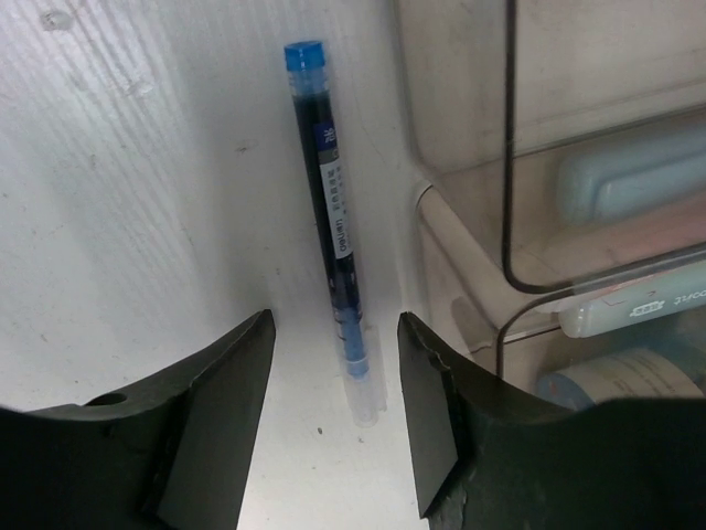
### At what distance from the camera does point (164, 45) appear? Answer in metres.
Approx. 0.098 metres.

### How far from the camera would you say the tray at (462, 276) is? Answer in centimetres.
Approx. 15.0 centimetres.

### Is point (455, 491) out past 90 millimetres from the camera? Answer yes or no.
No.

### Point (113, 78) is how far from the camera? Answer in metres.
Approx. 0.099 metres.

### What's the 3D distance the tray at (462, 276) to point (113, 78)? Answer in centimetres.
Approx. 11.6 centimetres.

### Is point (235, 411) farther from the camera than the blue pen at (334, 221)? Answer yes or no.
No.

